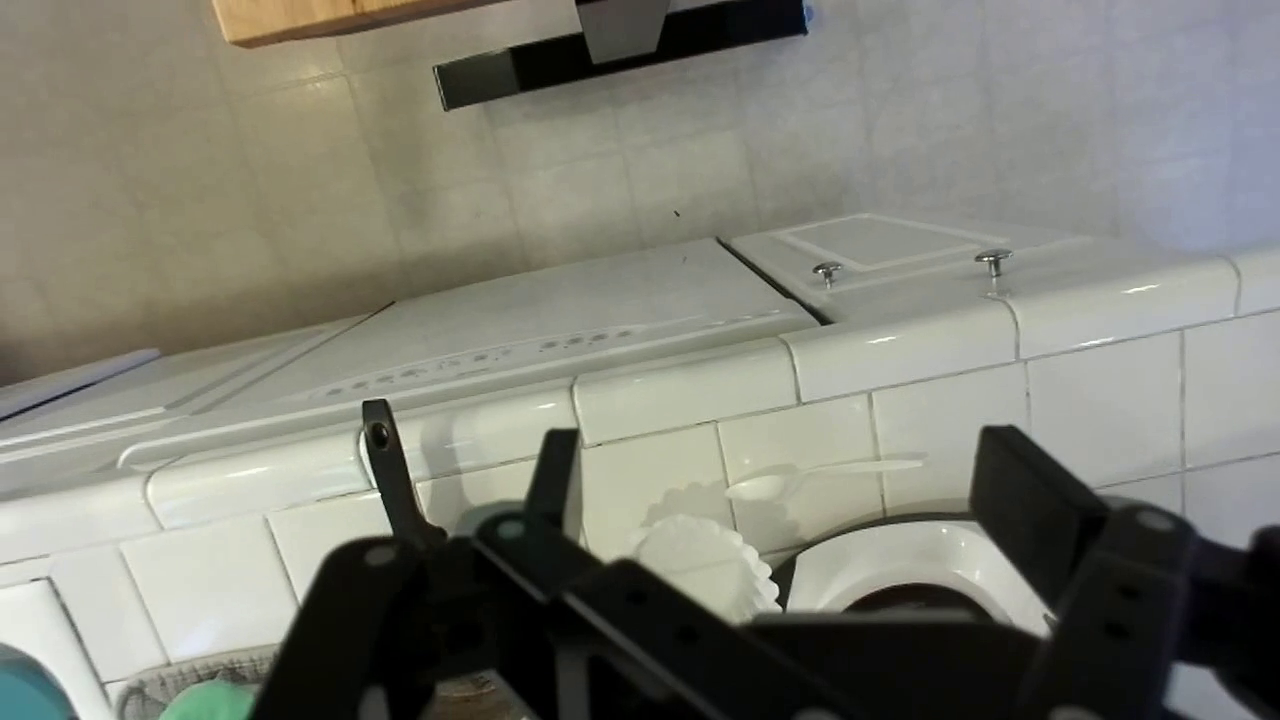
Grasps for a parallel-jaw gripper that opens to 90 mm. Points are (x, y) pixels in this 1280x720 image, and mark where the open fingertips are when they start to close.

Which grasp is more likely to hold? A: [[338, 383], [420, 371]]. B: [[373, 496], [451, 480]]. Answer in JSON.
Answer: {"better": "B", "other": "off_balance"}

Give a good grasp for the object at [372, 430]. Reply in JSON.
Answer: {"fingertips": [[363, 463], [446, 460]]}

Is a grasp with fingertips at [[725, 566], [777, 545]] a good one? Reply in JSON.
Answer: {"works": true}

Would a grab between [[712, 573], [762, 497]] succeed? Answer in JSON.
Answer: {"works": true}

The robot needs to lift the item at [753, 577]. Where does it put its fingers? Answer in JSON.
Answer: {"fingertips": [[724, 564], [776, 545]]}

